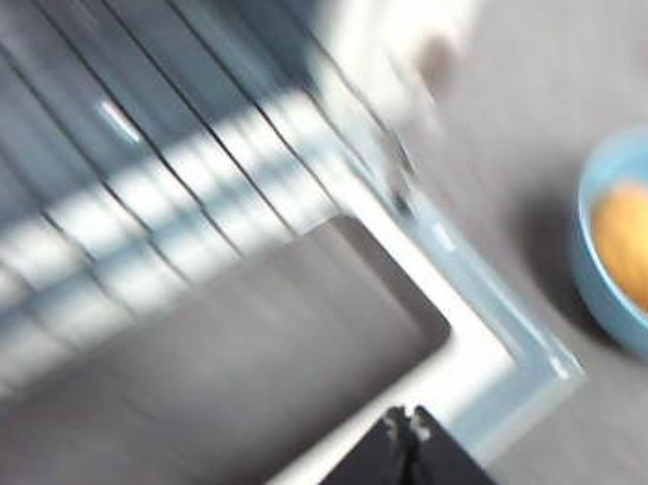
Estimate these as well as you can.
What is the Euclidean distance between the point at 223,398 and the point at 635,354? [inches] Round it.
Roughly 8 inches.
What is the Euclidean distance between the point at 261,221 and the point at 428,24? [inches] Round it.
Roughly 5 inches.
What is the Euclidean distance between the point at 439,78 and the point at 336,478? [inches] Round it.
Roughly 12 inches.
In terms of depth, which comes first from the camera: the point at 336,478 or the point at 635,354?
Closer: the point at 336,478
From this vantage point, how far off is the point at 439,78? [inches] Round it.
Roughly 15 inches from the viewpoint.
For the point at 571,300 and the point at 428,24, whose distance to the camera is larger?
That would be the point at 571,300.
